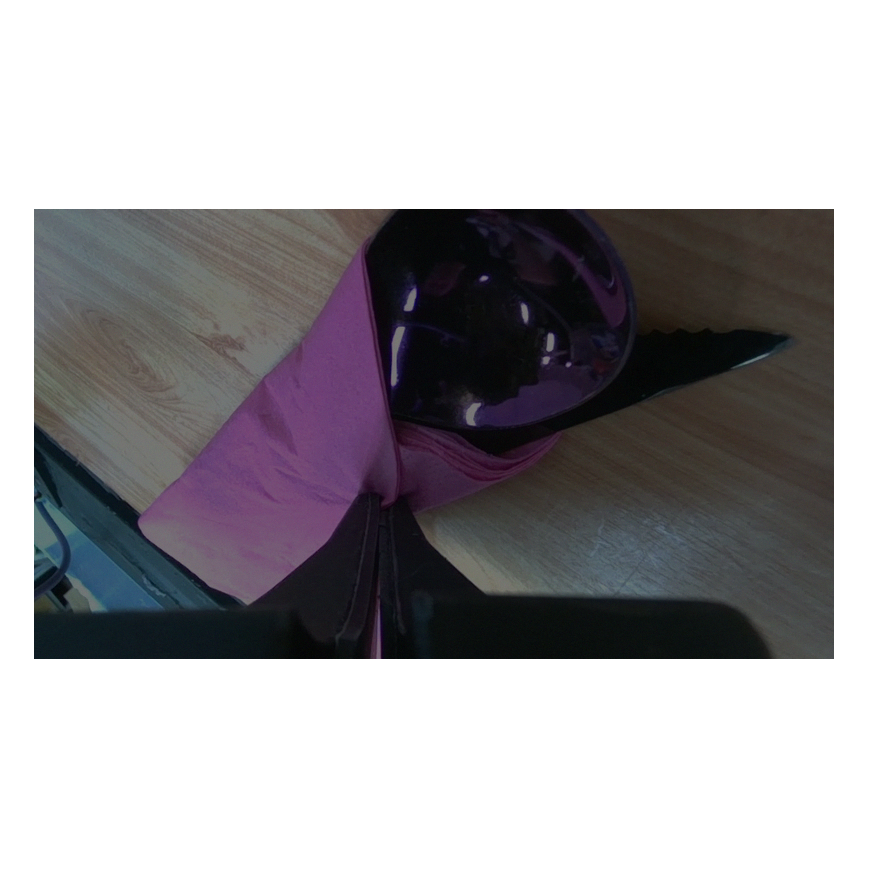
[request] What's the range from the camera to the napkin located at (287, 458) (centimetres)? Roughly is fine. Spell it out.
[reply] Fifteen centimetres.
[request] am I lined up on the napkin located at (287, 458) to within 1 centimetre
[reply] Nope.
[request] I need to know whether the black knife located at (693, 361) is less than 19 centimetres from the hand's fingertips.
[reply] Yep.
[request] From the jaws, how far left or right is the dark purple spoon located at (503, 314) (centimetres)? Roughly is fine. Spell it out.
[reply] Right two centimetres.
